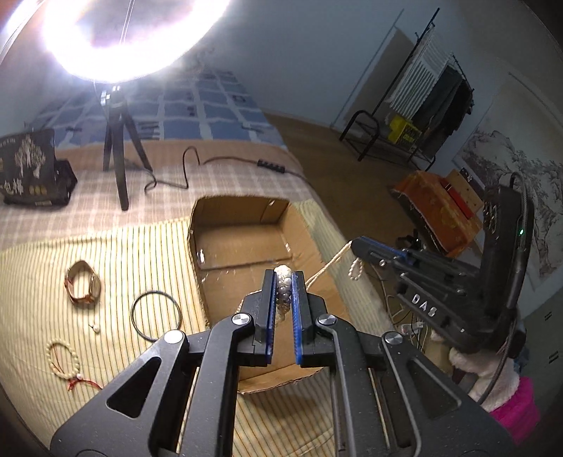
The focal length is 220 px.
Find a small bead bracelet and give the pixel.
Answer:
(63, 358)

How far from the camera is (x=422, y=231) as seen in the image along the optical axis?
1392 millimetres

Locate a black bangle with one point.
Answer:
(156, 315)

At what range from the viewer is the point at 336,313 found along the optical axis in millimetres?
280

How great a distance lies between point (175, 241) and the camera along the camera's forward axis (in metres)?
0.308

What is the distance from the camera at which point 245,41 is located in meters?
1.107

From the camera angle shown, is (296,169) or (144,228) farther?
(296,169)

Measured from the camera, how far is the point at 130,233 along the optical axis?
10.88 inches

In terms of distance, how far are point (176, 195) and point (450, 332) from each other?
424mm

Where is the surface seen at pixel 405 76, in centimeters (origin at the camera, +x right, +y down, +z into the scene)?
(101.1, -119.3, 126.7)

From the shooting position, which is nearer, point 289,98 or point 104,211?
point 104,211

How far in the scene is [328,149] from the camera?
164.7 centimetres

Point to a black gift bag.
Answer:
(30, 169)

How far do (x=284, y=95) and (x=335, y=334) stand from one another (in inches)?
74.59

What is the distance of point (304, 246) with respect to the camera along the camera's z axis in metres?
0.344

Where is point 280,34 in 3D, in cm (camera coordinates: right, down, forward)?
(-0.6, -135.7, 114.0)

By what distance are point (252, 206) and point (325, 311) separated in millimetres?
283

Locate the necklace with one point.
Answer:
(283, 281)

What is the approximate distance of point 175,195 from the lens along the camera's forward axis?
366 mm

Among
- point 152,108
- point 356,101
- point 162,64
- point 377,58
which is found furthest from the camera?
point 356,101

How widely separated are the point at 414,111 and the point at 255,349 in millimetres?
2291

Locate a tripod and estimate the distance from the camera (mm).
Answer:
(116, 154), 260 mm

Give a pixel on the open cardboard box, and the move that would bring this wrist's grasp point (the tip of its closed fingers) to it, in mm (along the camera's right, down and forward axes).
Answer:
[302,231], offset (33, -19, 217)
